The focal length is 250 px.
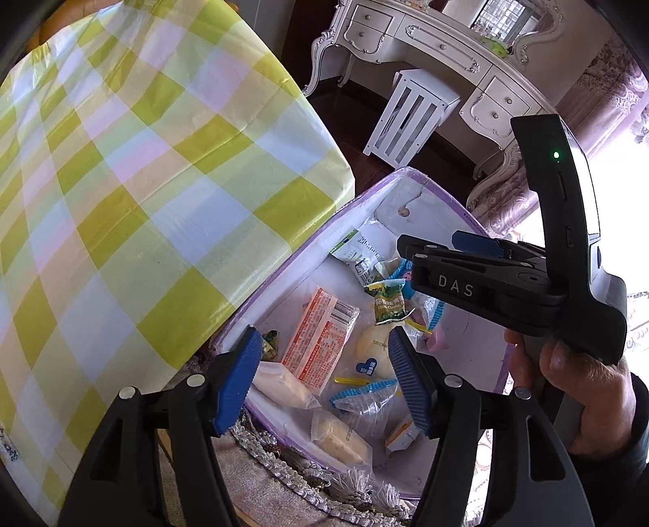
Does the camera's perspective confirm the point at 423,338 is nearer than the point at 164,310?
No

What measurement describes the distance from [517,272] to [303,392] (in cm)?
20.1

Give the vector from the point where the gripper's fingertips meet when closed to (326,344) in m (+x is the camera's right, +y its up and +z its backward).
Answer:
(0.001, -0.038, -0.107)

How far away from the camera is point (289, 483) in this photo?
0.329 ft

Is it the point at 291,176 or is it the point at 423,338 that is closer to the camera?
the point at 291,176

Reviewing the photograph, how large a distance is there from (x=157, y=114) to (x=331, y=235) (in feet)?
0.78

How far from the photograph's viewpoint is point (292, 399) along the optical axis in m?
0.21

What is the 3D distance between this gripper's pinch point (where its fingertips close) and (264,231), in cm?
8.5

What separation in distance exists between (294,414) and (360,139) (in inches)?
52.58

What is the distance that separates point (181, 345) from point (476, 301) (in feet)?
0.53

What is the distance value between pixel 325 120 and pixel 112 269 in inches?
54.62

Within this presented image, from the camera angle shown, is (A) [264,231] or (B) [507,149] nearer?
(A) [264,231]

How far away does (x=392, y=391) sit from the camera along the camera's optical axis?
0.791ft

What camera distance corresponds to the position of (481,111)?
780 millimetres

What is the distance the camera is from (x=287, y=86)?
0.584ft

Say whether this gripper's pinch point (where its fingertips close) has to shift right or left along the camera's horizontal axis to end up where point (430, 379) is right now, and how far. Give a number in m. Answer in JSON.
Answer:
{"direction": "right", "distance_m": 0.037}

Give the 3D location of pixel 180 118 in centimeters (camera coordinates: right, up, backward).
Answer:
(-14.5, 15.1, -18.4)

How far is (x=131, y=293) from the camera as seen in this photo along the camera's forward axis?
0.414ft

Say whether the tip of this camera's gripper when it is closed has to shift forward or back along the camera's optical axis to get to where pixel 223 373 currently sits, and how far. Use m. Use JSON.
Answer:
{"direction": "back", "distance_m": 0.052}

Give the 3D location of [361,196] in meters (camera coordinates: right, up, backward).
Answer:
(0.035, 0.072, -0.238)

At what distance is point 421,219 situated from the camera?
338mm

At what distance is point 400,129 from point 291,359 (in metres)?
1.08

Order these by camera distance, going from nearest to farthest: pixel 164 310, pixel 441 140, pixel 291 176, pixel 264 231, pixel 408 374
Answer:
pixel 408 374 → pixel 164 310 → pixel 264 231 → pixel 291 176 → pixel 441 140

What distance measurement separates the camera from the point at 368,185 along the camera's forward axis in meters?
1.07

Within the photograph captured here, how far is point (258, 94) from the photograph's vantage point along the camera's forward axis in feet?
0.60

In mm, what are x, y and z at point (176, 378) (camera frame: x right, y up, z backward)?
(-101, -74, -135)

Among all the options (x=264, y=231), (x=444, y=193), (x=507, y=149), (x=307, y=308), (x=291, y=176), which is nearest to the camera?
(x=264, y=231)
